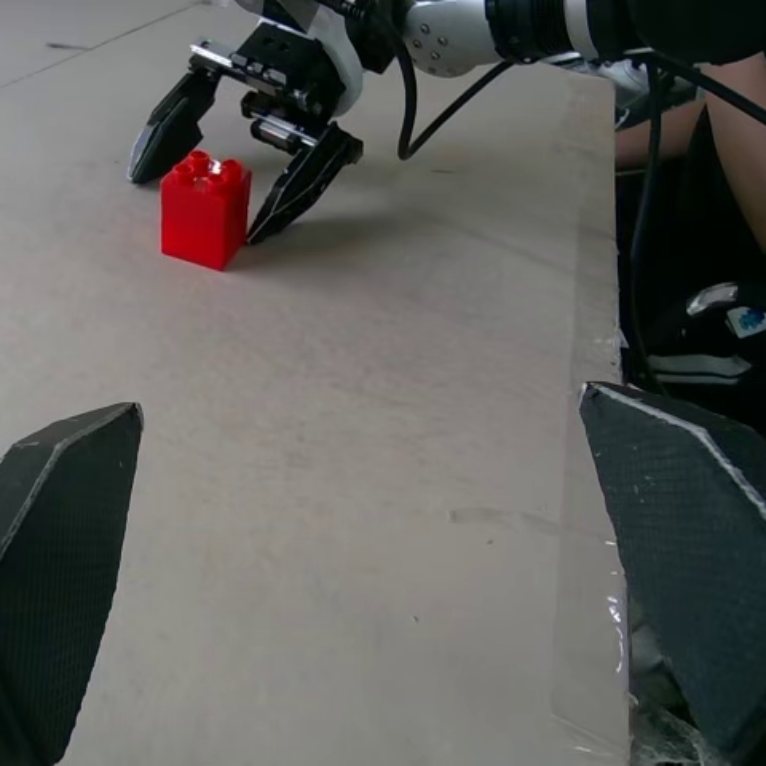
required jaw opening for the red cube at <203, 192>: 4 cm
